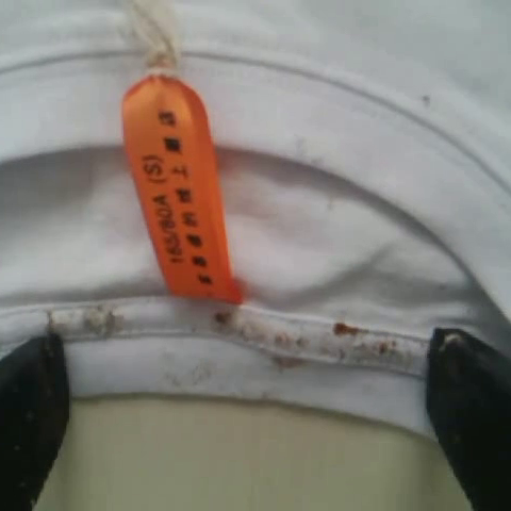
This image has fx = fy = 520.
Give me the width of the orange tag, please. Answer in a sentence. Side to side, the width of the orange tag is about 0.015 metres.
Need to know how long the orange tag is before moving on. Answer in a sentence. Taking its longest dimension, the orange tag measures about 0.045 metres.
